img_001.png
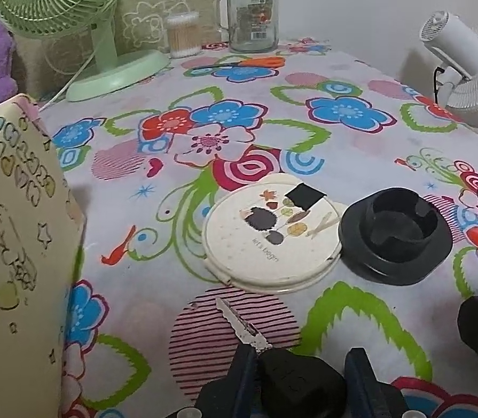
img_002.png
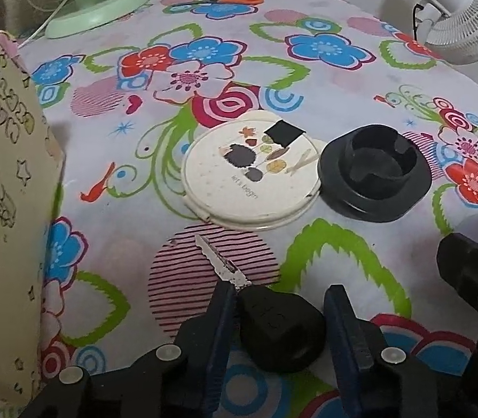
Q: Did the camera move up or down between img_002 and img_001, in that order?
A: Up.
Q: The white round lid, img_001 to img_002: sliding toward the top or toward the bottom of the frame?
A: Toward the top.
